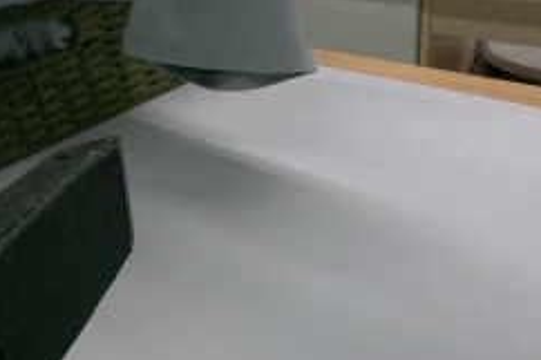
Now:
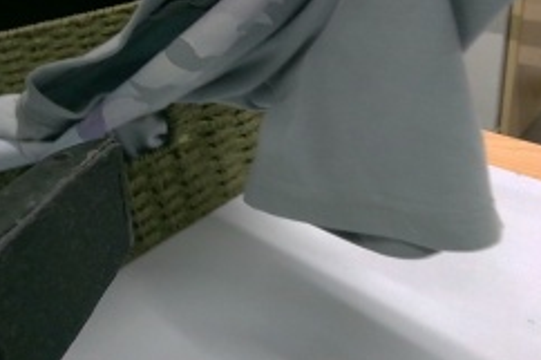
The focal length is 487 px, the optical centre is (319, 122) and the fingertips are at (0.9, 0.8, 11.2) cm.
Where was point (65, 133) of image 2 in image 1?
out of view
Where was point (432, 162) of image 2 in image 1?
[255, 6]
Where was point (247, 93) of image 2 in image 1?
out of view
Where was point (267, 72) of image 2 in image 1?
out of view
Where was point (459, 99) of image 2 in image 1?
out of view
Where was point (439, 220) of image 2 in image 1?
[262, 52]
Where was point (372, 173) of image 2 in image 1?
[216, 20]
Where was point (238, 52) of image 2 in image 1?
out of view
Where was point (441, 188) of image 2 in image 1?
[263, 26]
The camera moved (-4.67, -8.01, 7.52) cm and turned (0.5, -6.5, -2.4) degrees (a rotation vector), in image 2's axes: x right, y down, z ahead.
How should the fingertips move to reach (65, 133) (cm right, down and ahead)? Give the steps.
Match in image 1: out of view, so can't triangulate
Depth ≈ 19.0 cm
Right of the camera = (x - centre x) · depth / focal length = (65 - 319) · 19.0 / 487 = -9.9 cm
Down from the camera = (y - centre y) · depth / focal length = (133 - 122) · 19.0 / 487 = 0.4 cm
From the fingertips = (right, down, depth) - fingertips = (-9.9, 0.4, 19.0) - (0.9, 0.8, 11.2) = (-10.8, -0.4, 7.8) cm
Between the fingers? no
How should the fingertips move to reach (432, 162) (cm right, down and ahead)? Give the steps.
Match in image 1: (255, 6)
Lens distortion: small
With the camera's turn undone = (255, 6) rotated by (-0.5, 6.5, 2.4) degrees = (315, 10)
Parallax in y = 10 - 162 = -152 px
Pixels from centre = 10 - 122 = -112 px
Depth = (focal length · move down - pixels from centre · move ahead) / parallax = (487 · (-8.01) - (-112) · 7.52) / (-152) = (-3900.87 - (-842.24)) / (-152) = -3058.63 / (-152) = 20.1 cm
Right of the camera = (x - centre x) · depth / focal length = (432 - 319) · 20.1 / 487 = 4.7 cm
Down from the camera = (y - centre y) · depth / focal length = (162 - 122) · 20.1 / 487 = 1.7 cm
From the fingertips = (right, down, depth) - fingertips = (4.7, 1.7, 20.1) - (0.9, 0.8, 11.2) = (3.8, 0.9, 8.9) cm
Between the fingers? no
